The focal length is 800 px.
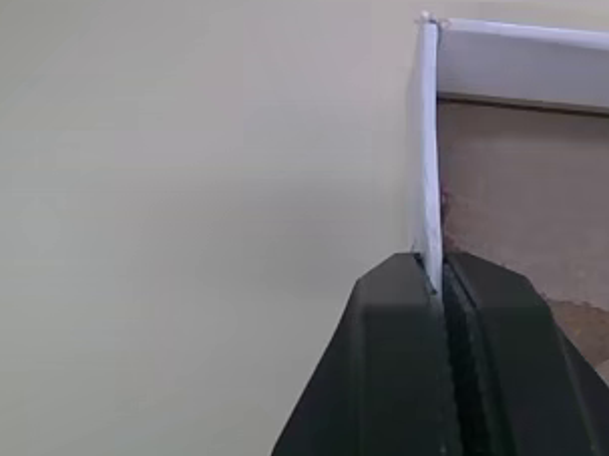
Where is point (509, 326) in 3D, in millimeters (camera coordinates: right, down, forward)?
(19, 9, 72)

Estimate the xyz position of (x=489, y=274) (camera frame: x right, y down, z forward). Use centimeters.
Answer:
(2.0, 0.5, 8.4)

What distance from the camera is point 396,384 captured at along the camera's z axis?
0.214ft

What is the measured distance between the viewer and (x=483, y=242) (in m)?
0.109

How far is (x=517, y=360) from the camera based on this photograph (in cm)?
6.8

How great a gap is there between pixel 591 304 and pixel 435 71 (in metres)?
0.040

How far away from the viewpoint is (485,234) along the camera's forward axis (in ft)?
0.359

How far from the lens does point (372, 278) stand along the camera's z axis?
0.083 metres

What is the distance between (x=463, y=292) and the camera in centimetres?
7.9

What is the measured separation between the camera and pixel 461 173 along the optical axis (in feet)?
0.365

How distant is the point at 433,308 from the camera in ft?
0.255

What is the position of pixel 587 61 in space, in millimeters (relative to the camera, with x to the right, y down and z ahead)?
(39, -23, 107)

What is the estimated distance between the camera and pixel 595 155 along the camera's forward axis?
11.6 cm
